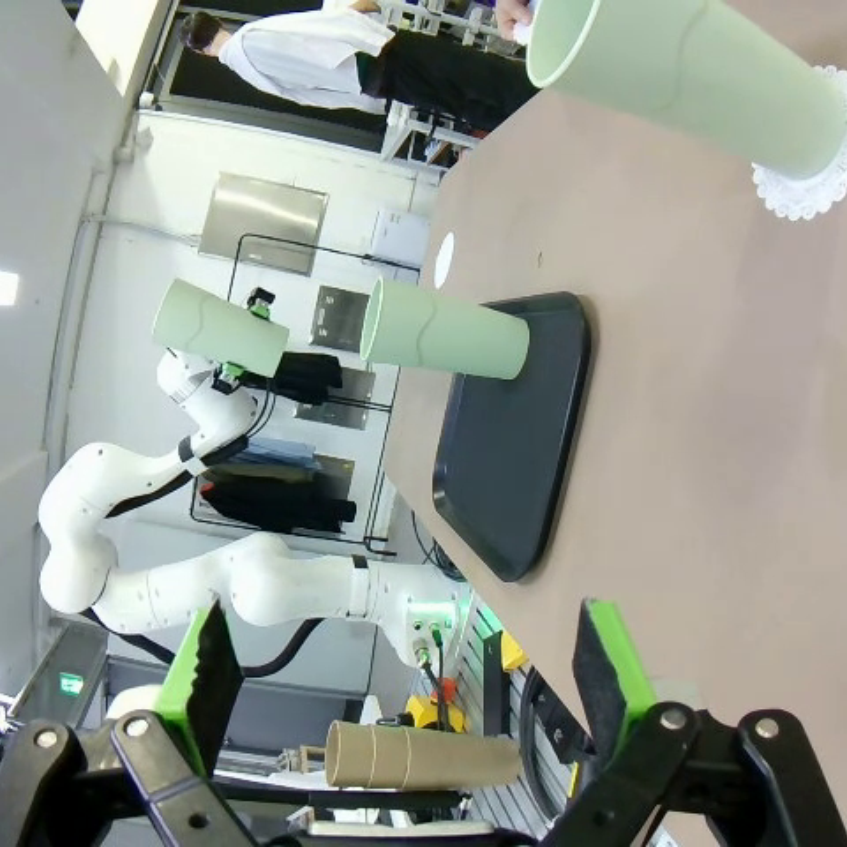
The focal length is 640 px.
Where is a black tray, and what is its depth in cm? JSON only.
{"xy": [507, 440], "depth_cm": 64.0}
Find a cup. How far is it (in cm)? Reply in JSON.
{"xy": [417, 327], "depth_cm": 59.6}
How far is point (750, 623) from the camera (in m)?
0.285
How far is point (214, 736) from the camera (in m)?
0.113
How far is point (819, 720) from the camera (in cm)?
22.4
